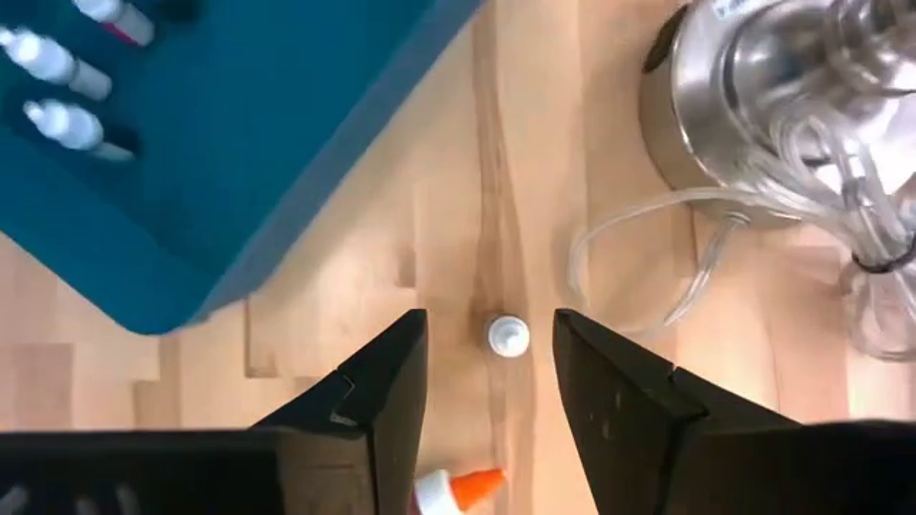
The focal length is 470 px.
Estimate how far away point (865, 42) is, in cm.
17.1
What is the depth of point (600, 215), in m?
0.240
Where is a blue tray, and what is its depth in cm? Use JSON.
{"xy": [259, 95], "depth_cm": 24.0}
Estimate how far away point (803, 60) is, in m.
0.196
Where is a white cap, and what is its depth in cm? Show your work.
Location: (507, 335)
Opposite edges: (488, 336), (530, 336)
Span in the image = 530 - 488 = 42 px
Real span ~ 1.8 cm
Depth = focal length * real span / span in the image = 470 * 1.8 / 42 = 20.1 cm
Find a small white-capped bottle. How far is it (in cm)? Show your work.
Location: (36, 52)
Opposite edges: (41, 80), (62, 47)
Span in the image = sqrt((62 - 41)**2 + (80 - 47)**2) = 39 px
Real span ~ 1.7 cm
Depth = focal length * real span / span in the image = 470 * 1.7 / 39 = 20.5 cm
